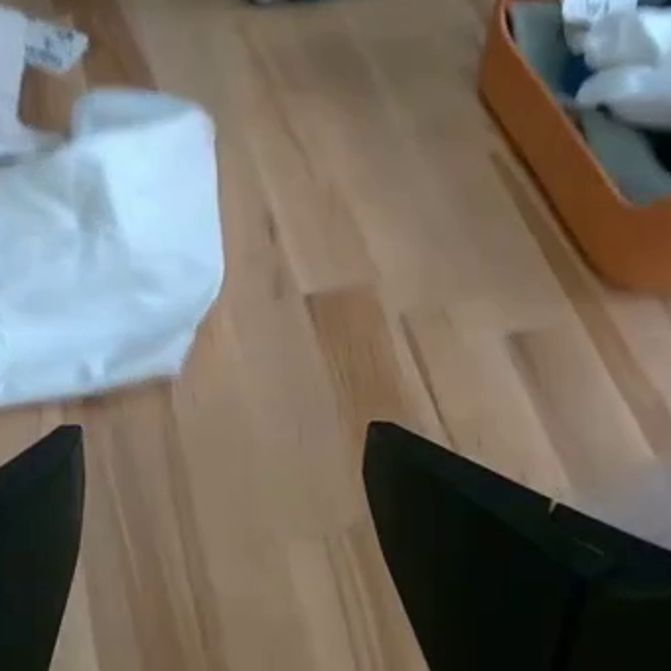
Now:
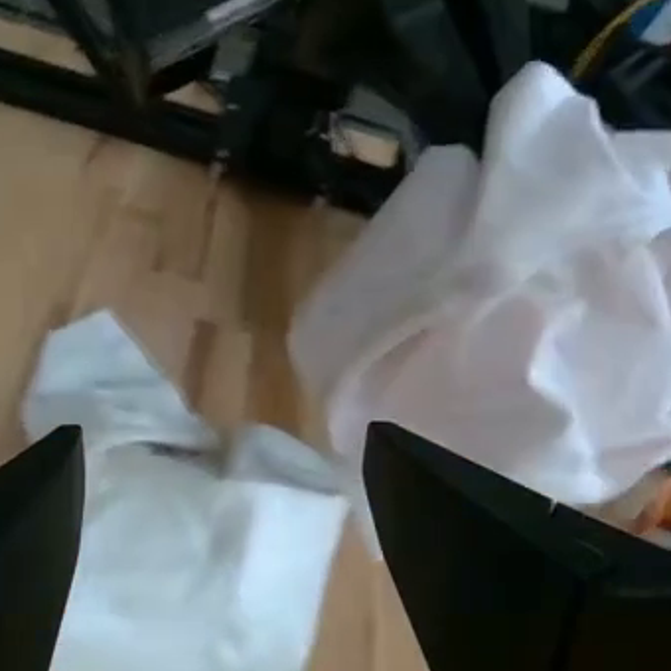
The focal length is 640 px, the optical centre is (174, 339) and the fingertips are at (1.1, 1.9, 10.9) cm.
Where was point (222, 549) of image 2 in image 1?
[90, 215]
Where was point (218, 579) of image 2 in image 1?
[99, 242]
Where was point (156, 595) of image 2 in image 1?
[51, 285]
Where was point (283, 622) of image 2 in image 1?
[186, 251]
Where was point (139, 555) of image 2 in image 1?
[18, 261]
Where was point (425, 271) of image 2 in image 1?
out of view
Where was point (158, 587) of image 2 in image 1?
[50, 277]
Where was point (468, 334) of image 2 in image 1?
out of view
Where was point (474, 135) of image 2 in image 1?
out of view
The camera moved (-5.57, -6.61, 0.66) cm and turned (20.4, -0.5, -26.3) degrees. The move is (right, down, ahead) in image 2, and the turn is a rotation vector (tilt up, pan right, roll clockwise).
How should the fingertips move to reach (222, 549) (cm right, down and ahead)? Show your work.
In image 1: (90, 215)
Lens distortion: small
Corrected for the turn = (90, 215) rotated by (-20.4, 0.5, 26.3) degrees = (108, 414)
Shift in y = 414 - 549 = -135 px
Pixels from centre = 414 - 339 = 75 px
Depth = (focal length * move down - pixels from centre * move ahead) / shift = (640 * (-6.61) - 75 * 0.66) / (-135) = (-4230.4 - 49.5) / (-135) = -4279.9 / (-135) = 31.7 cm
Right of the camera = (x - centre x) * depth / focal length = (222 - 174) * 31.7 / 640 = 2.4 cm
Down from the camera = (y - centre y) * depth / focal length = (549 - 339) * 31.7 / 640 = 10.4 cm
Offset = (right, down, depth) - fingertips = (2.4, 10.4, 31.7) - (1.1, 1.9, 10.9) = (1.3, 8.5, 20.8) cm
Between the fingers? no
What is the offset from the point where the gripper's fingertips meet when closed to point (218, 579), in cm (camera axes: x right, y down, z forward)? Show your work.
In image 1: (99, 242)
Lens distortion: small
Corrected for the turn = (99, 242) rotated by (-20.4, 0.5, 26.3) degrees = (103, 442)
Shift in y = 442 - 579 = -137 px
Pixels from centre = 442 - 339 = 103 px
Depth = (focal length * move down - pixels from centre * move ahead) / shift = (640 * (-6.61) - 103 * 0.66) / (-137) = (-4230.4 - 67.98) / (-137) = -4298.38 / (-137) = 31.4 cm
Right of the camera = (x - centre x) * depth / focal length = (218 - 174) * 31.4 / 640 = 2.2 cm
Down from the camera = (y - centre y) * depth / focal length = (579 - 339) * 31.4 / 640 = 11.8 cm
Offset = (right, down, depth) - fingertips = (2.2, 11.8, 31.4) - (1.1, 1.9, 10.9) = (1.1, 9.9, 20.5) cm
Between the fingers? no
